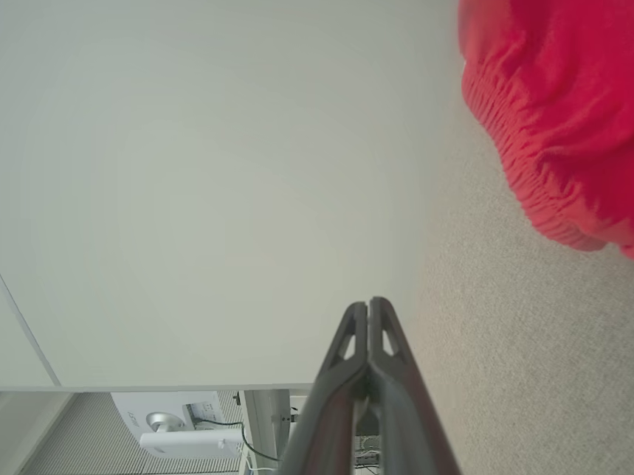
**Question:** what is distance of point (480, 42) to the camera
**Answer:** ~5.0 in

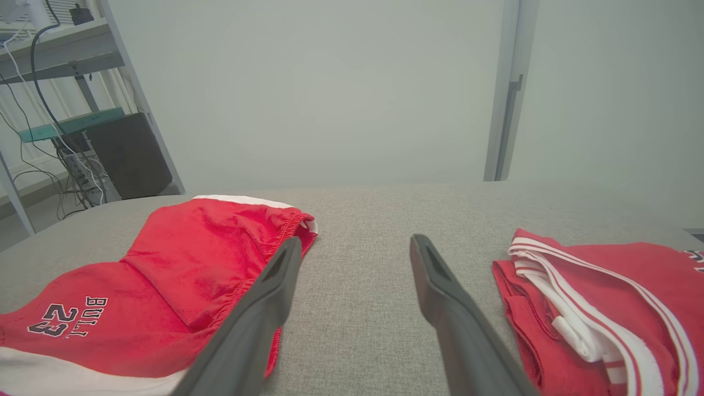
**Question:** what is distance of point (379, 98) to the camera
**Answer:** ~26.8 in

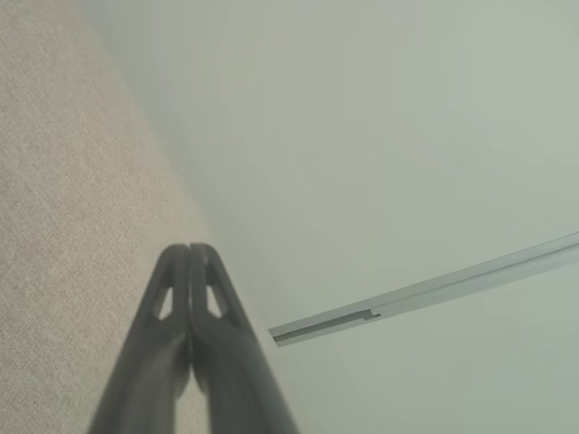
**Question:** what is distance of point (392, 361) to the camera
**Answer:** ~42.9 in

